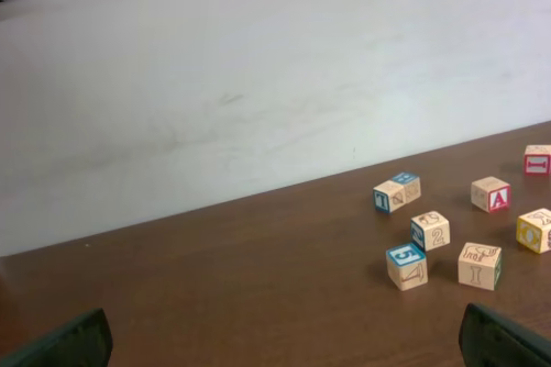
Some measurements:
Do the jaws appear to the right of the brown drawing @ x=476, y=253? Write 1 for yes and 0 for no.

0

Which side of the light-wood block @ x=542, y=225 are the gripper jaws on in the image, right or left?

left

